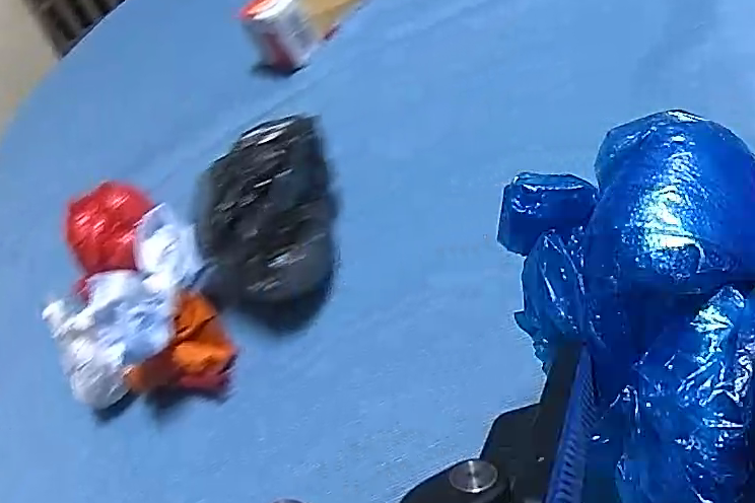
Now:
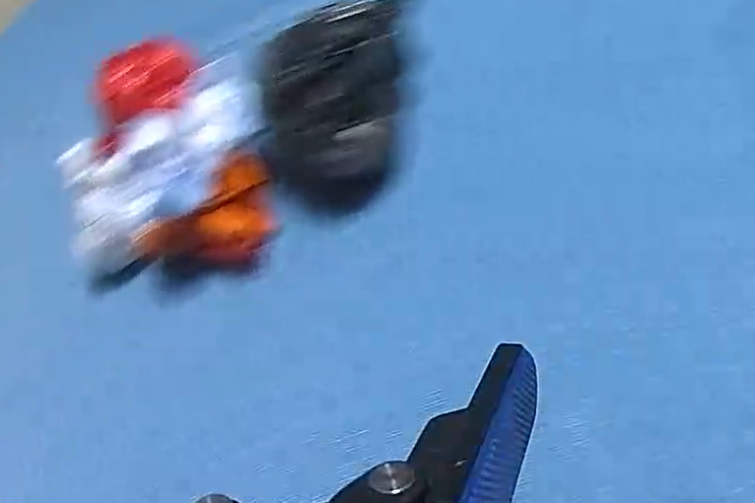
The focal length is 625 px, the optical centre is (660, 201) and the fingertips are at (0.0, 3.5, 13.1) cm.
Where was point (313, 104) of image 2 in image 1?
[246, 237]
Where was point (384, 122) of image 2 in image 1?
[308, 243]
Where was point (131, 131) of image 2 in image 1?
[94, 286]
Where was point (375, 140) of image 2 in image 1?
[300, 266]
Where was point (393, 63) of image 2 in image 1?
[308, 188]
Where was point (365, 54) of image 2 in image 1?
[282, 184]
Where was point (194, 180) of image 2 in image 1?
[157, 322]
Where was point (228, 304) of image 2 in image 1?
[207, 426]
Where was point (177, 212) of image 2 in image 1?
[148, 352]
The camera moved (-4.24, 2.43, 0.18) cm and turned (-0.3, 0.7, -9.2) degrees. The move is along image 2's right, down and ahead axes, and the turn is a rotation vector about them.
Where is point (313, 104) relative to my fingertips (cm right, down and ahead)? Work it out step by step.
In image 1: (246, 237)
Lens distortion: too large to triangulate
Depth ≈ 22.5 cm
Right of the camera ≈ -14.2 cm
Down from the camera ≈ -3.9 cm
From the fingertips = (right, down, depth) - fingertips = (-14.2, -3.9, 22.5) - (0.0, 3.5, 13.1) = (-14.2, -7.4, 9.4) cm
Would closing now pinch that exact spot? no
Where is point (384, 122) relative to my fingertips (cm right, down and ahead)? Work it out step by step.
In image 1: (308, 243)
Lens distortion: too large to triangulate
Depth ≈ 24.1 cm
Right of the camera ≈ -11.5 cm
Down from the camera ≈ -3.3 cm
From the fingertips = (right, down, depth) - fingertips = (-11.5, -3.3, 24.1) - (0.0, 3.5, 13.1) = (-11.5, -6.8, 11.0) cm
Would closing now pinch that exact spot? no
